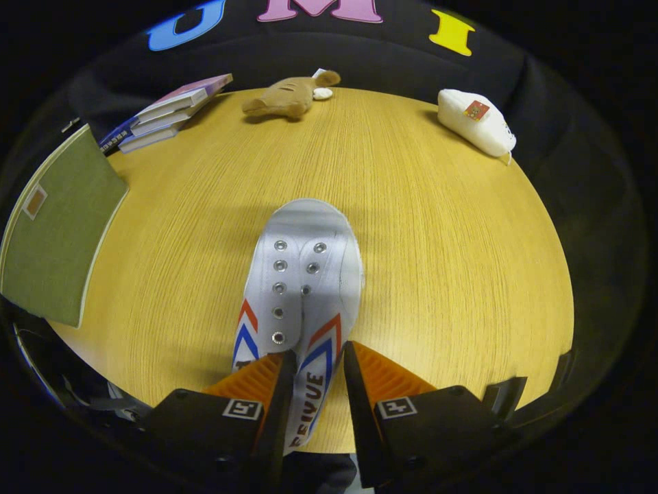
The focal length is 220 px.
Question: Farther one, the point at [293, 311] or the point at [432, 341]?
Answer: point at [432, 341]

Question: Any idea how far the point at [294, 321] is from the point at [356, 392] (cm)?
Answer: 6

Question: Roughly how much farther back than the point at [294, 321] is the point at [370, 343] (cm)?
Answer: 4

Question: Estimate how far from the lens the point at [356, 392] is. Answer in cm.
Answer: 8

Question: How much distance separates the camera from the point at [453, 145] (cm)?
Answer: 34

